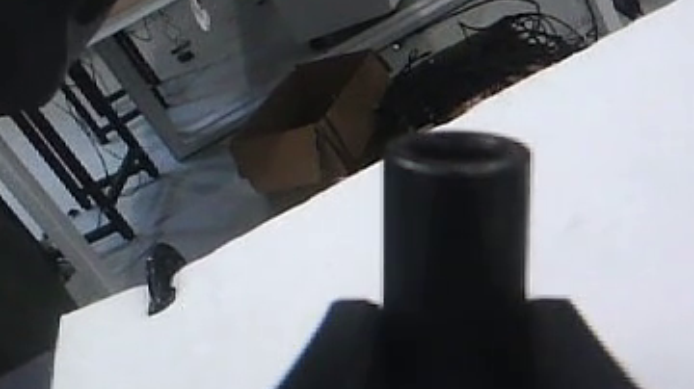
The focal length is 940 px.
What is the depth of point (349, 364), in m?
0.098
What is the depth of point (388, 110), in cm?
215.0
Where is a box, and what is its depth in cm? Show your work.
Position in the image: (307, 137)
Opposite edges: (257, 189), (382, 64)
Size in the image = √((382 - 257)² + (189 - 64)²) = 177 px
True size ≈ 41.3 cm
Depth = focal length × true size / size in the image = 940 × 41.3 / 177 = 219.3 cm
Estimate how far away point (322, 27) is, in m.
3.340
